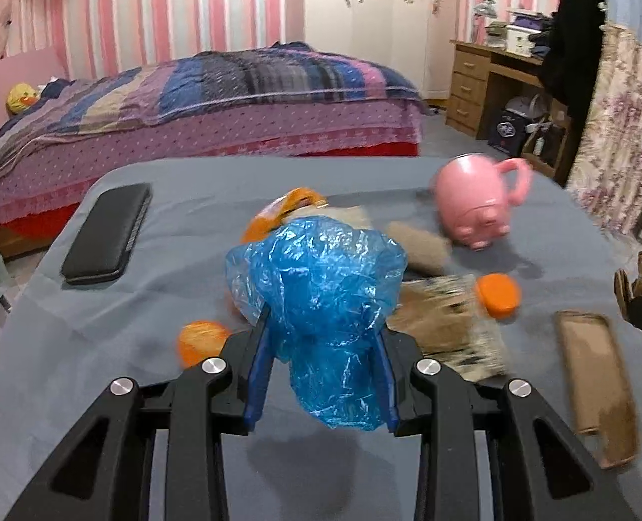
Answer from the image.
**Question:** checking depth order, the grey table @ [120, 315] or the crumpled blue plastic bag @ [320, 295] nearer the camera? Tell me briefly.
**Answer:** The crumpled blue plastic bag, it seems.

**Question:** Estimate how far the black case @ [110, 235] lies from the crumpled blue plastic bag @ [320, 295] in the physical scene. Tell me briefly.
**Answer:** Roughly 10.9 in.

**Question:** So how far away from us is the bed @ [195, 114] in this picture? Tell me briefly.
**Answer:** The bed @ [195, 114] sits about 34.9 in away.

**Question:** i need the depth for the black case @ [110, 235]
Tell me briefly.
**Answer:** The depth is 10.5 in.

**Question:** Can you tell how far pixel [289, 346] is from the camera? Tell me briefly.
**Answer:** Maybe 4.1 in.

**Question:** depth of pixel [291, 114]
Tell me briefly.
**Answer:** 39.5 in.

